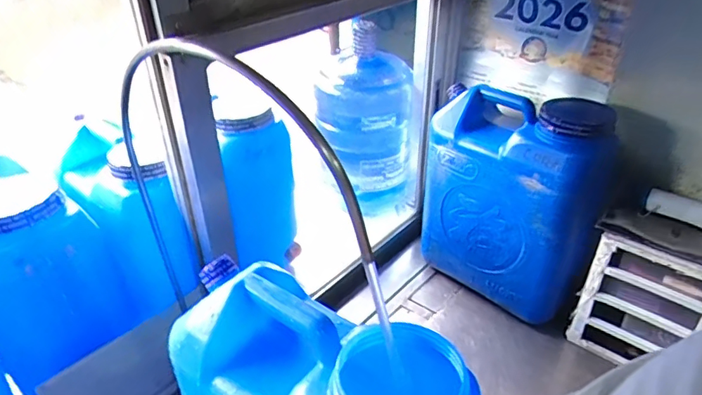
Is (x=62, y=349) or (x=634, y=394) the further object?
(x=62, y=349)

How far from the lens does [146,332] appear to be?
820 mm

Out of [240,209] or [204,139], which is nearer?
[204,139]

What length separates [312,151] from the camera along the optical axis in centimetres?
136.5

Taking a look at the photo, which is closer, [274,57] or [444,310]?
[444,310]

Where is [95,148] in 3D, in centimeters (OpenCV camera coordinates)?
(-47.2, -9.1, 93.2)

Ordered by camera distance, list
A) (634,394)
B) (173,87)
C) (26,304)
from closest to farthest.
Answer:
(634,394), (173,87), (26,304)

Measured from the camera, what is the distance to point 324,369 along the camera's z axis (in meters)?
0.485

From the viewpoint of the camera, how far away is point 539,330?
3.449 ft

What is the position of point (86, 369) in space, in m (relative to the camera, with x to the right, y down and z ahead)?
(-0.417, 0.271, 0.795)

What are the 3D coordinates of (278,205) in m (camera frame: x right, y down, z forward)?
(-0.160, 0.017, 1.109)

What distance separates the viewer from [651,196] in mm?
908

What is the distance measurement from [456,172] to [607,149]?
0.884ft

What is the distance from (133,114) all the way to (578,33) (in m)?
0.864

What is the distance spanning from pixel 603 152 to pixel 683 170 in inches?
6.73

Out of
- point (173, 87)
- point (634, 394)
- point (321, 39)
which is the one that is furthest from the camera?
point (321, 39)

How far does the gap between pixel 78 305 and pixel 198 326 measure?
13.60 inches

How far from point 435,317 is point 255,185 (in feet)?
1.549

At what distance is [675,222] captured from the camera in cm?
90.2

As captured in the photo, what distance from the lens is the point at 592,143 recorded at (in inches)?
33.66

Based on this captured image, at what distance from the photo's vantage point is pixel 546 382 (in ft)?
3.212

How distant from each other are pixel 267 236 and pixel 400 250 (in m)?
0.362

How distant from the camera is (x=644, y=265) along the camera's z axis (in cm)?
87.2
